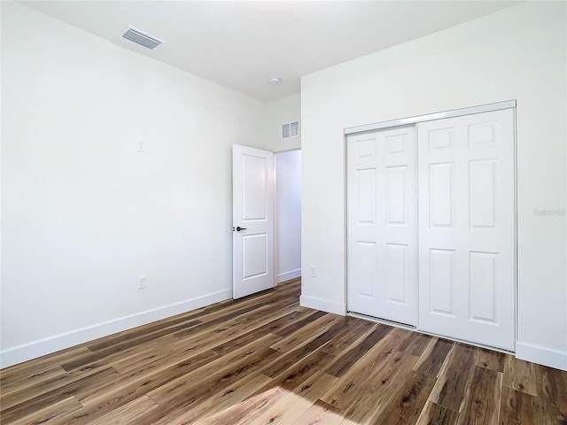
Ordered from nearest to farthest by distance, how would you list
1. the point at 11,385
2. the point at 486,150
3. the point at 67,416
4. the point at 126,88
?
the point at 67,416 → the point at 11,385 → the point at 486,150 → the point at 126,88

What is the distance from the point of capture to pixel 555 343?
7.47ft

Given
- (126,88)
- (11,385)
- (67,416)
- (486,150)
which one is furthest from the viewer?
(126,88)

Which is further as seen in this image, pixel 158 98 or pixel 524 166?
pixel 158 98

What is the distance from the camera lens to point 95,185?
2.85 metres

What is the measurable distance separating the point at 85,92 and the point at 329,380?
3324 mm

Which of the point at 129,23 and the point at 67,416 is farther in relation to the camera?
the point at 129,23

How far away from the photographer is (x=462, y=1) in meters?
2.38

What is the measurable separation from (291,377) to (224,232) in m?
2.34

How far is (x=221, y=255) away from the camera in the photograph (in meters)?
4.06

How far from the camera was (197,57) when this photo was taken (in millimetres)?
3273

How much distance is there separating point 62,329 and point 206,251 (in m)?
1.67

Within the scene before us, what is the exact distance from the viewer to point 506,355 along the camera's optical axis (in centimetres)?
246

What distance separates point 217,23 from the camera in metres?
2.66

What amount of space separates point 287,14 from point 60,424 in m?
3.36

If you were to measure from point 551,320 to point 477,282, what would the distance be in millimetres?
538

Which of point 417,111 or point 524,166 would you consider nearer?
point 524,166

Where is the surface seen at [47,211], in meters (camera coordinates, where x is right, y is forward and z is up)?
(-2.07, 2.56, 0.01)

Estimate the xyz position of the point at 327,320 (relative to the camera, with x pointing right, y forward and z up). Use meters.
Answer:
(0.49, 3.29, -1.21)

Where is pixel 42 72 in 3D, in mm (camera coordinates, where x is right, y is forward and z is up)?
(-2105, 2549, 1225)

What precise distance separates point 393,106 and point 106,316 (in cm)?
365

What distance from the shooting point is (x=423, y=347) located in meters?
2.62

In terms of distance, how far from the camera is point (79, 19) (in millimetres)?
2621
